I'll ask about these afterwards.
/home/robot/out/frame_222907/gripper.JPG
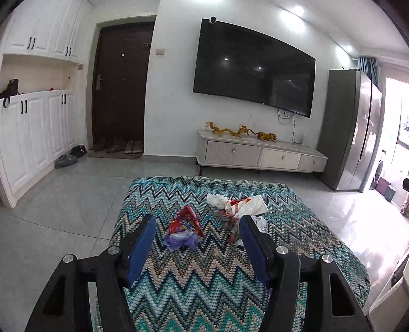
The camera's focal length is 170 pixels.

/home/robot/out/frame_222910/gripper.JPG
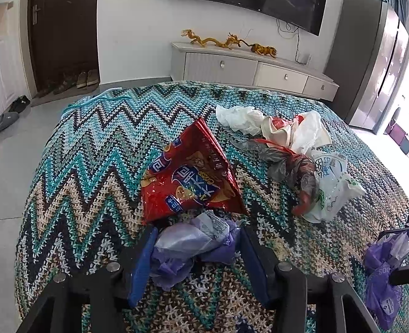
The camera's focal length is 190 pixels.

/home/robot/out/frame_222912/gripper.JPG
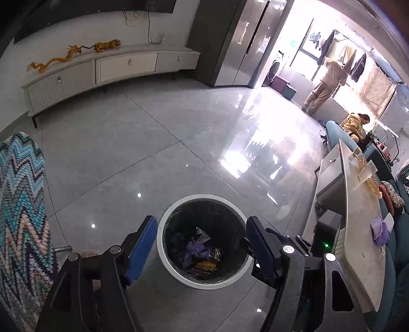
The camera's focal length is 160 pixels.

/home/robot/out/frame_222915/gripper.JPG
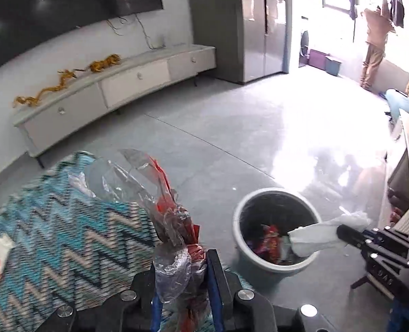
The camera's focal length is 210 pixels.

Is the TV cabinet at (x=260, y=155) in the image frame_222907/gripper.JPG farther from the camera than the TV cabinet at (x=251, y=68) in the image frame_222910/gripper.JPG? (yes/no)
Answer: Yes
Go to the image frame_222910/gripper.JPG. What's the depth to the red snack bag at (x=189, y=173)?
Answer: 13.3 centimetres
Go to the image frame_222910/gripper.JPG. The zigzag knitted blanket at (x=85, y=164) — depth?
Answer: 16.2 centimetres
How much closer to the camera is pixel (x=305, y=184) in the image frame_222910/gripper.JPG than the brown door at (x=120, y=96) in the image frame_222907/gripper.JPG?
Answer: 184.3 centimetres
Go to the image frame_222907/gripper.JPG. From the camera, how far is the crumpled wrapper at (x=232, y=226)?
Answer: 35.5 centimetres
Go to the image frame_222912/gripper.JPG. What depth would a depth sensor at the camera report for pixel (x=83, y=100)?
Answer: 94.0 centimetres
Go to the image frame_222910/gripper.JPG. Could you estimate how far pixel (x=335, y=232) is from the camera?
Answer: 14.8 centimetres
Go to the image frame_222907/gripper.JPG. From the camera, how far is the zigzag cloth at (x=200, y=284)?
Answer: 23.0 centimetres
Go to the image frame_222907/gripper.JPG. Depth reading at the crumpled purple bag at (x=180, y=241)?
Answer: 29.4 centimetres
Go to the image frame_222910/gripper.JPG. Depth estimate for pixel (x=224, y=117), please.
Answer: 24.5 centimetres
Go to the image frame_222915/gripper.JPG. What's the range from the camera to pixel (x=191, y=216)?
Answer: 82.4 centimetres
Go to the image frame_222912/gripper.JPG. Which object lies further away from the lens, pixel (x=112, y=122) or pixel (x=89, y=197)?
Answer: Pixel (x=112, y=122)
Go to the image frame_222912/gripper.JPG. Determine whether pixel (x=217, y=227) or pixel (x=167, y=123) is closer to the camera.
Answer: Pixel (x=217, y=227)
